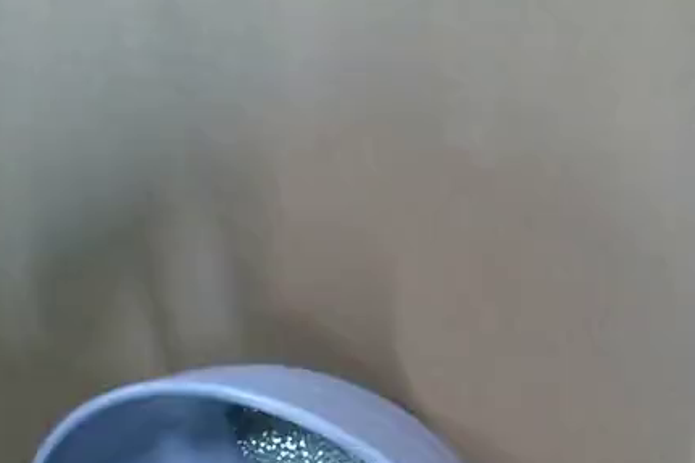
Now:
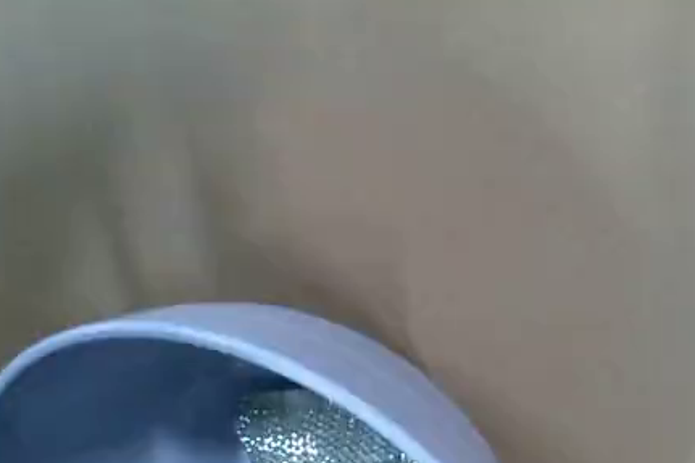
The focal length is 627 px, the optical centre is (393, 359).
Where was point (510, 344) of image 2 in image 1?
[505, 395]
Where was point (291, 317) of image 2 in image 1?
[308, 378]
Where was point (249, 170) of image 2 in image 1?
[270, 247]
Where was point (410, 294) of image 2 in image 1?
[415, 352]
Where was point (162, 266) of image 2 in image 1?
[193, 331]
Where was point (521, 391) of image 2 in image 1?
[517, 437]
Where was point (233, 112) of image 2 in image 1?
[256, 198]
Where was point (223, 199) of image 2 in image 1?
[248, 272]
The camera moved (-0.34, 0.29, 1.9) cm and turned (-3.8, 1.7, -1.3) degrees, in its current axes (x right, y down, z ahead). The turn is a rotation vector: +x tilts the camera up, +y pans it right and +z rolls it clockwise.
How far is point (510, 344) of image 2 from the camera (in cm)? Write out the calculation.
Match in image 1: (505, 395)
Lens distortion: small
Without the rotation = (505, 395) rotated by (3.8, -1.7, 1.3) degrees = (485, 356)
Parallax in x = 485 - 510 = -25 px
Pixels from centre = 485 - 393 = 92 px
Depth = (focal length * move right - pixels from centre * move ahead) / parallax = (627 * (-0.34) - 92 * 1.9) / (-25) = (-213.18 - 174.8) / (-25) = -387.98 / (-25) = 15.5 cm
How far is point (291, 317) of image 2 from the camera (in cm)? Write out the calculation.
Match in image 1: (308, 378)
Lens distortion: small
Without the rotation = (308, 378) rotated by (3.8, -1.7, 1.3) degrees = (289, 334)
Parallax in y = 334 - 317 = 17 px
Pixels from centre = 334 - 359 = -25 px
Depth = (focal length * move down - pixels from centre * move ahead) / parallax = (627 * 0.29 - (-25) * 1.9) / 17 = (181.83 - (-47.5)) / 17 = 229.33 / 17 = 13.5 cm
